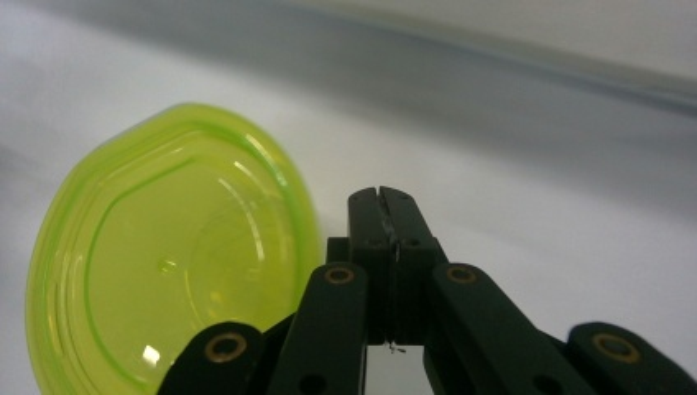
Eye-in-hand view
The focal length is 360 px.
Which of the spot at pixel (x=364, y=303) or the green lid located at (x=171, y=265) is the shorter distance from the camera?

The spot at pixel (x=364, y=303).

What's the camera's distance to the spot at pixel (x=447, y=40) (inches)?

6.7 in.

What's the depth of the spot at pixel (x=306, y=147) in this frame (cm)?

17.8 cm.

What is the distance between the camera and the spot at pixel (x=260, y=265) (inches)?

6.5 in.

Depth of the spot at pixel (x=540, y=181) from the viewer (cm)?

14.8 cm.

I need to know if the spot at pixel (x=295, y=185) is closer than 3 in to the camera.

No.

